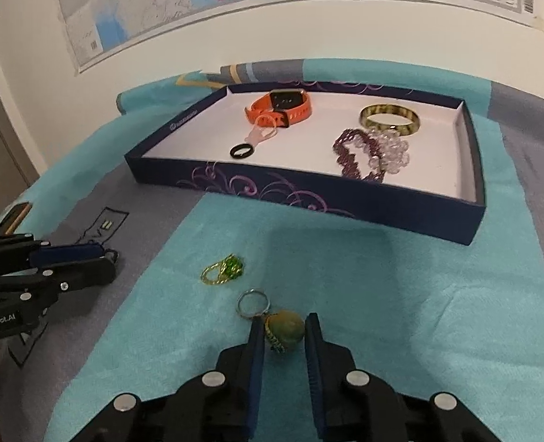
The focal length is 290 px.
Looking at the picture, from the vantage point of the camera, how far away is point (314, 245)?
0.550ft

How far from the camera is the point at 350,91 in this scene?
0.968 ft

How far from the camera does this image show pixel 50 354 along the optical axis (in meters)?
0.138

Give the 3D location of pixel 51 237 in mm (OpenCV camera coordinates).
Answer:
(-234, 10, 240)

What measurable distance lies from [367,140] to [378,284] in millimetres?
127

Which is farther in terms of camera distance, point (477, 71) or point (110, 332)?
point (477, 71)

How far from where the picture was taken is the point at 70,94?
653 mm

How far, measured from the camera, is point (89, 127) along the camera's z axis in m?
0.713

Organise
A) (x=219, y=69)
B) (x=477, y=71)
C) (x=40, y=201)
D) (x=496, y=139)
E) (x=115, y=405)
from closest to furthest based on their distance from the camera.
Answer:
(x=115, y=405) → (x=496, y=139) → (x=477, y=71) → (x=40, y=201) → (x=219, y=69)

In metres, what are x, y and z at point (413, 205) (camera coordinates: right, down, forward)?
(0.078, -0.010, 0.147)

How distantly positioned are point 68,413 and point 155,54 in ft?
1.892

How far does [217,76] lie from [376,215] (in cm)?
38.6

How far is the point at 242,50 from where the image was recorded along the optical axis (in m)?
0.402

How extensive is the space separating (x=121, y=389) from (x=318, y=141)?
0.242 m

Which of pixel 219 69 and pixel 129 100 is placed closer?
pixel 219 69

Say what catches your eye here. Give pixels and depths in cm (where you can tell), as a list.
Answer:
- gold-green ring (224,269)
- dark blue box (327,206): 18.1 cm
- orange-green stone (284,329): 11.7 cm
- silver ring (253,302)

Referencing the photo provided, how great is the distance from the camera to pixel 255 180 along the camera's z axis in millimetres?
194

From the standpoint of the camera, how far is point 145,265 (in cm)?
18.2
